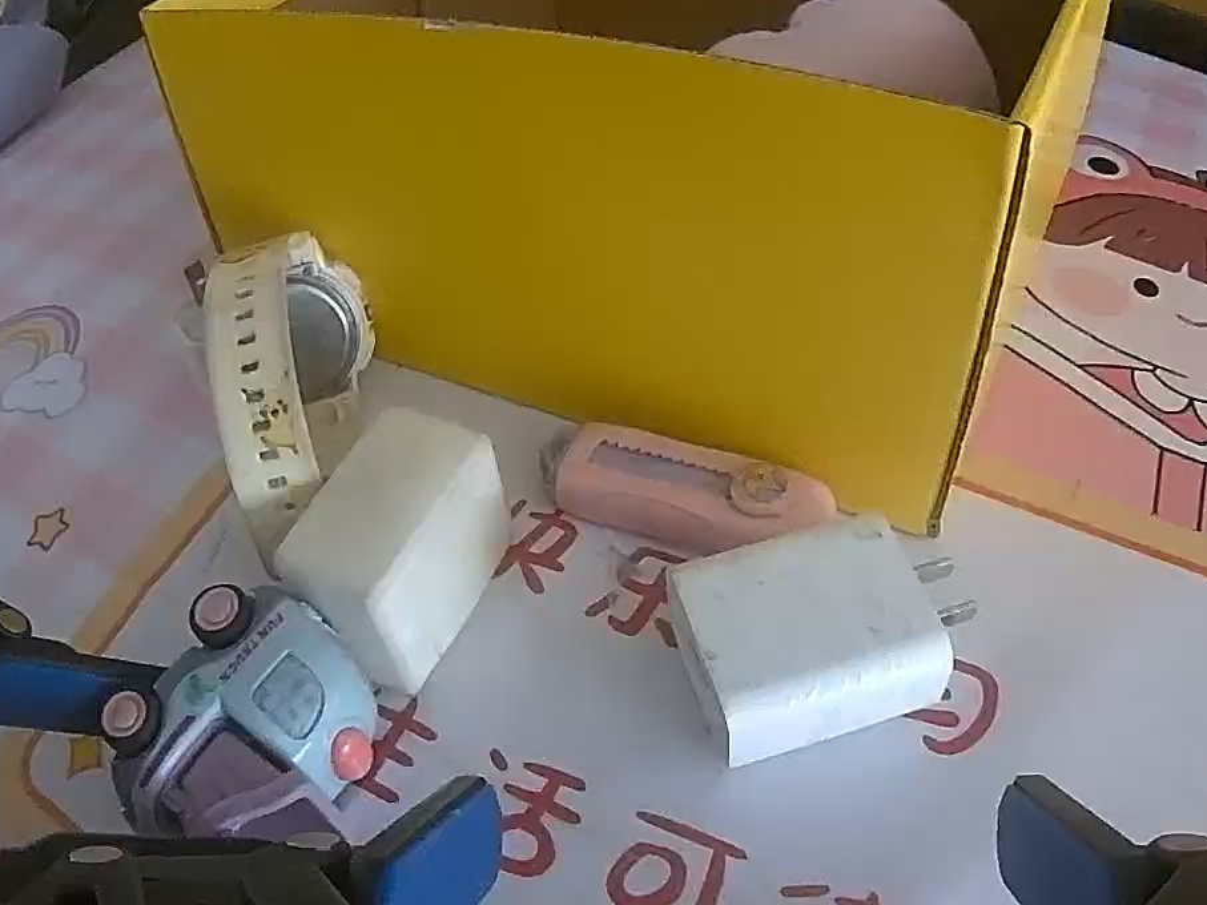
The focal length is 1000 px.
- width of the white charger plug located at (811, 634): 2.0 inches
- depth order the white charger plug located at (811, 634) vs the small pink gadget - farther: the small pink gadget
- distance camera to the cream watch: 7.8 inches
